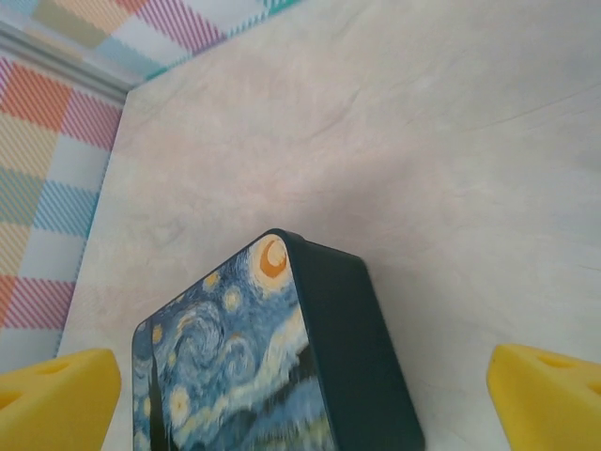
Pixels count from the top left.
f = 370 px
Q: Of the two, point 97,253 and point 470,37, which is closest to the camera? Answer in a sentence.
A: Looking at point 97,253 and point 470,37, what sits nearer the lens is point 470,37.
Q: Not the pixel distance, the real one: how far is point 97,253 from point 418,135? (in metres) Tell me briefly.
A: Straight-line distance, point 97,253 to point 418,135: 0.546 metres.
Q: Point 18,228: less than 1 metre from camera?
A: yep
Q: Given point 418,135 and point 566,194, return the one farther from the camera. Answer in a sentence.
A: Between point 418,135 and point 566,194, the greater distance from the camera belongs to point 418,135.
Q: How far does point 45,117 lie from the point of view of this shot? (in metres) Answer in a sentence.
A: Measured from the camera, point 45,117 is 0.646 metres away.
